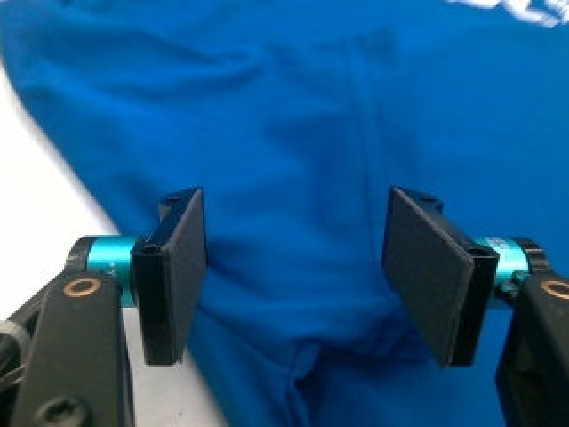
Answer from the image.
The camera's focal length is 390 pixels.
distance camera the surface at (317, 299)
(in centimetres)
9.9 centimetres
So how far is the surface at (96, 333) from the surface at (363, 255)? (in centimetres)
7.3 centimetres
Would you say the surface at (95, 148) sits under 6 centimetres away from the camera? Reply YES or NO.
NO
